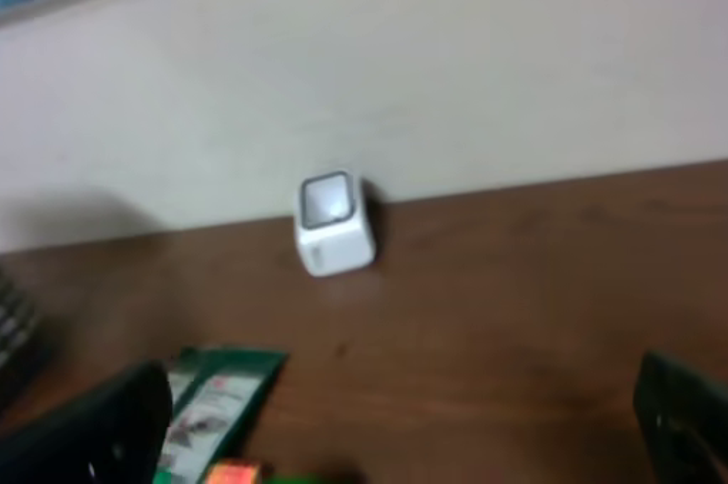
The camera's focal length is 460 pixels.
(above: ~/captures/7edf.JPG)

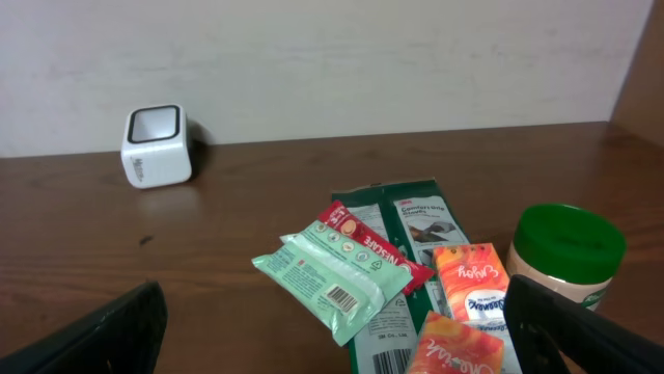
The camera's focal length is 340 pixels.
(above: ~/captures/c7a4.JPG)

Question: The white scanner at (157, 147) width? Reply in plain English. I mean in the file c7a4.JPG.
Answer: Probably around 91 millimetres.

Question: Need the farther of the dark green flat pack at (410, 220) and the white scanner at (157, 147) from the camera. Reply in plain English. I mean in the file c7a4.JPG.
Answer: The white scanner is more distant.

